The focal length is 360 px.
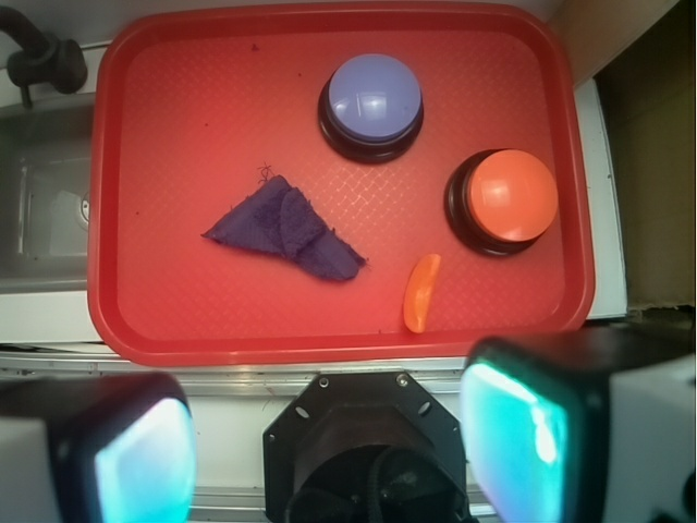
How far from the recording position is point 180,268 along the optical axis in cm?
28.9

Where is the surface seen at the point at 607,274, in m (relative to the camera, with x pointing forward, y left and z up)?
(0.296, -0.239, -0.006)

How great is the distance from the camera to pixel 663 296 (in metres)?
0.269

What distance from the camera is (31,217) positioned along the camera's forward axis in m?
0.291

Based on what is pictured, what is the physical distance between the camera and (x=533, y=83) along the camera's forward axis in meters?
0.304

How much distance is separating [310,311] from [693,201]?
302 mm

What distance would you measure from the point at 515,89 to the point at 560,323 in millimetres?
203

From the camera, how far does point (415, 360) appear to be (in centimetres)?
28.4

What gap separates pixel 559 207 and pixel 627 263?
81 millimetres

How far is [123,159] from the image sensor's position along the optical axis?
29.3 cm

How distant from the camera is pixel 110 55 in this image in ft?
0.946

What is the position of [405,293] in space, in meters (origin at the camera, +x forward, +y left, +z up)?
(0.289, -0.060, -0.022)

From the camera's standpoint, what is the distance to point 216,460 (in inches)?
10.99

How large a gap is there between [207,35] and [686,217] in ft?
1.362

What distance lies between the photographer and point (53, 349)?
28.3cm

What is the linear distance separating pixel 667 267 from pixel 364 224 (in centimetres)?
24.8

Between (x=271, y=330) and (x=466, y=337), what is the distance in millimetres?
154

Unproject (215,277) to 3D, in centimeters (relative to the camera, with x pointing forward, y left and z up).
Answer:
(28.9, 9.3, -0.8)
